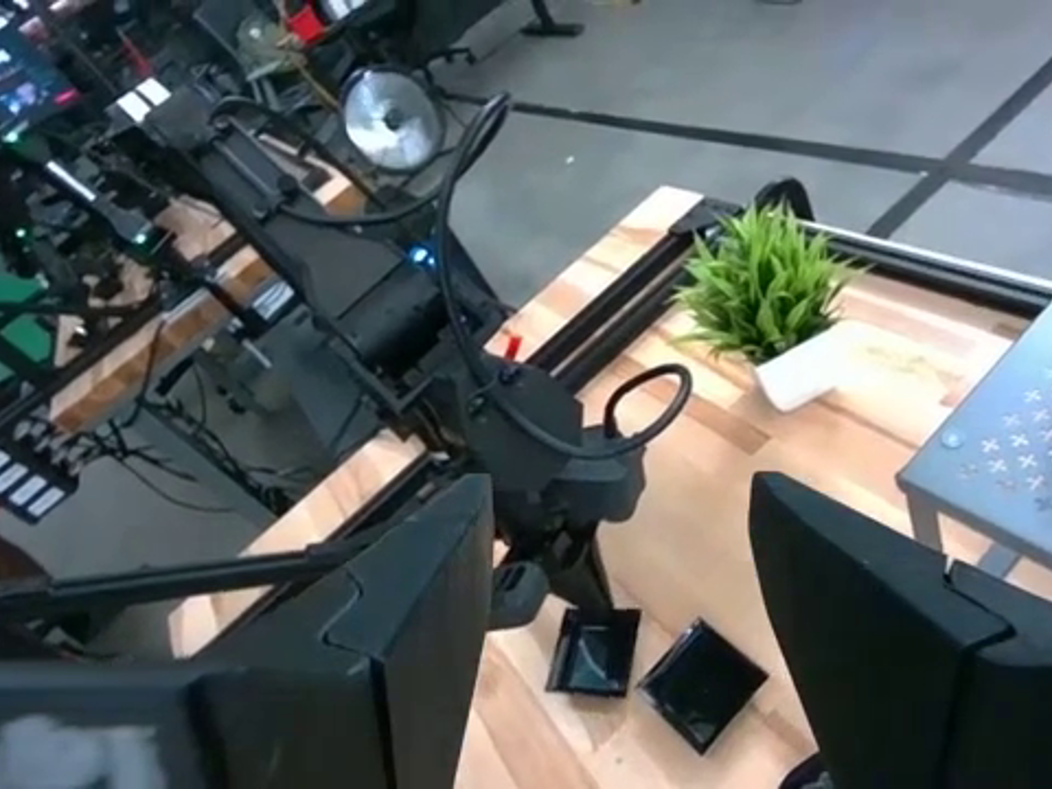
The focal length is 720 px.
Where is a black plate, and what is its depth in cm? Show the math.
Position in the image: (702, 680)
Endpoints: (669, 722), (732, 647)
Apparent size = √((732 − 669)² + (722 − 647)²) = 98 px
Real size ≈ 6.2 cm
Distance from the camera = focal length × real size ÷ apparent size = 720 × 6.2 ÷ 98 = 45.6 cm
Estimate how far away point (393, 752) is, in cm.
6.2
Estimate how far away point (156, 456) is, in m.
1.567
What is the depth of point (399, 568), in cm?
7.4
